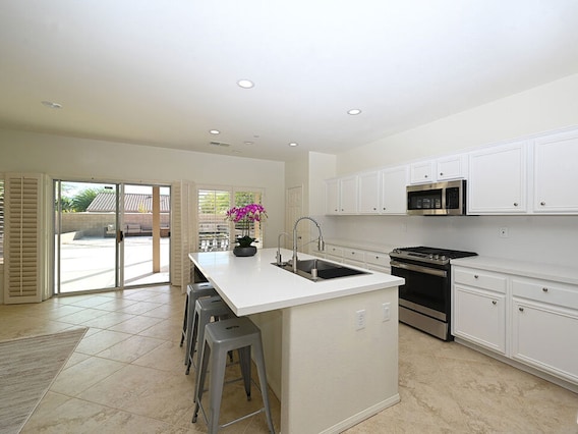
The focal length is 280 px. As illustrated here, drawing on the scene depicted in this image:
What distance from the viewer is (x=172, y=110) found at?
3.36 meters

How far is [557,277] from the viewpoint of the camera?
2030 mm

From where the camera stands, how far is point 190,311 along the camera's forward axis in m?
2.63

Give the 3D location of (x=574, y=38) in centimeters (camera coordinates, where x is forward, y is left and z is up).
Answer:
(186, -200, 125)

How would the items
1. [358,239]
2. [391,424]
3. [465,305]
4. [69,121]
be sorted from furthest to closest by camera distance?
[358,239] > [69,121] > [465,305] > [391,424]

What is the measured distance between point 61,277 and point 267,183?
400 cm

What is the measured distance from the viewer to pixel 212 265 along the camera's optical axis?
261 centimetres

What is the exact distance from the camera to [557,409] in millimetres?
1864

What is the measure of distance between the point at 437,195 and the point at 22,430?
4.04 m

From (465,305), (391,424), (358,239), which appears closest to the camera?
(391,424)

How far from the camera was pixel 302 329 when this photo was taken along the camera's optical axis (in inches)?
63.7

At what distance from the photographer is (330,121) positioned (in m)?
3.66

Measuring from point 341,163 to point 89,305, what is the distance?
4809 mm

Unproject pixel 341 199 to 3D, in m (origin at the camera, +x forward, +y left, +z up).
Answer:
(5.01, -0.96, 0.32)

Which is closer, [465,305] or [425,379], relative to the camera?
[425,379]

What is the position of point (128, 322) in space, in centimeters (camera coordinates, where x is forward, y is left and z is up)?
(360, 201, -133)

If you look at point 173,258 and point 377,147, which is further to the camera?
point 173,258

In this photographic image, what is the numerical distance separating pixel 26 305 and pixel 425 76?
6030 mm

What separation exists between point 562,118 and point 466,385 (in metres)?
2.50

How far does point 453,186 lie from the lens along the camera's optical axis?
3.00m

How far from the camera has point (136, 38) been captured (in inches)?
78.7

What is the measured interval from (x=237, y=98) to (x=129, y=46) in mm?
1091

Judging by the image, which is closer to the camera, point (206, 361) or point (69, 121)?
point (206, 361)
